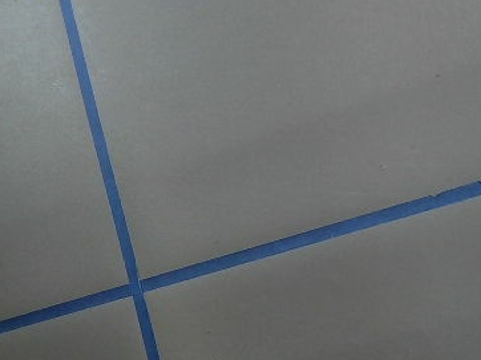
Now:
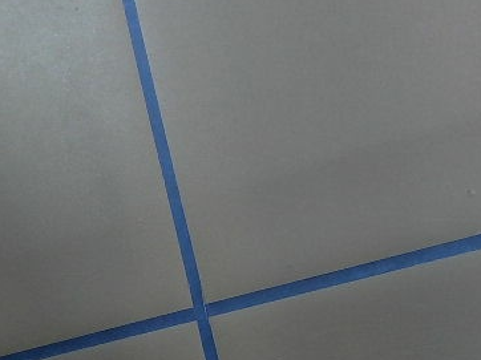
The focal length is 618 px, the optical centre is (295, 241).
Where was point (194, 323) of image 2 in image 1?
[130, 298]
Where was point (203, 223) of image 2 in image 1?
[137, 203]
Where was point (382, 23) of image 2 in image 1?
[298, 6]
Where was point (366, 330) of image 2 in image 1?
[288, 300]
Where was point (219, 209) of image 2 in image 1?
[151, 189]
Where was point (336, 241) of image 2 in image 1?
[259, 216]
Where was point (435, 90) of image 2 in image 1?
[348, 70]
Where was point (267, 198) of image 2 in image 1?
[195, 177]
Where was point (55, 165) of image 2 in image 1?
out of view
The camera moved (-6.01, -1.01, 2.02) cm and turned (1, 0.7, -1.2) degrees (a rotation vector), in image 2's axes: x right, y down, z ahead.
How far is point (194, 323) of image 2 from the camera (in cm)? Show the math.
In image 1: (130, 298)
Lens distortion: small
With the camera's turn undone = (130, 298) rotated by (-1, -0.7, 1.2) degrees = (120, 306)
Disparity in x = 120 - 194 = -74 px
Pixels from centre = 120 - 295 = -175 px
Depth = (focal length · move right - pixels from centre · move ahead) / disparity = (618 · (-6.01) - (-175) · 2.02) / (-74) = (-3714.18 - (-353.5)) / (-74) = -3360.68 / (-74) = 45.4 cm
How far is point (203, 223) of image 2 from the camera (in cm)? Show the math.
In image 1: (137, 203)
Lens distortion: small
With the camera's turn undone = (137, 203) rotated by (-1, -0.7, 1.2) degrees = (130, 210)
Disparity in x = 130 - 203 = -73 px
Pixels from centre = 130 - 295 = -165 px
Depth = (focal length · move right - pixels from centre · move ahead) / disparity = (618 · (-6.01) - (-165) · 2.02) / (-73) = (-3714.18 - (-333.3)) / (-73) = -3380.88 / (-73) = 46.3 cm
